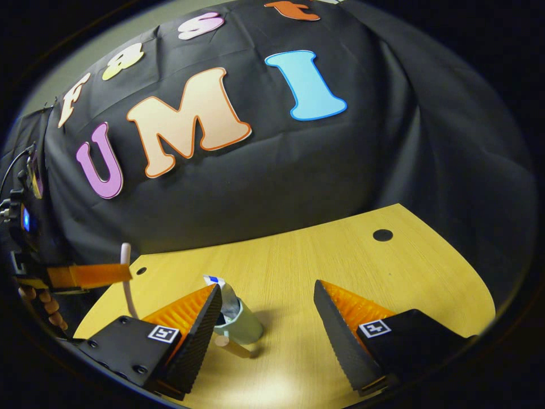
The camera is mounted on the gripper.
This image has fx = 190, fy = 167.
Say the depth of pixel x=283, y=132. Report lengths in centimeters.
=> 45.4 cm, roughly.
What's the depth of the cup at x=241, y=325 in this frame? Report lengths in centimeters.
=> Maybe 20.1 cm.
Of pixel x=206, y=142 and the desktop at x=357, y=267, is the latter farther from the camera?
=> nope
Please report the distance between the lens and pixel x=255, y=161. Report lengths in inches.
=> 19.0 in from the camera.
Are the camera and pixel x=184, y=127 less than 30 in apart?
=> yep
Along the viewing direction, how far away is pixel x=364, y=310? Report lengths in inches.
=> Pixel x=364, y=310 sits about 3.3 in away.
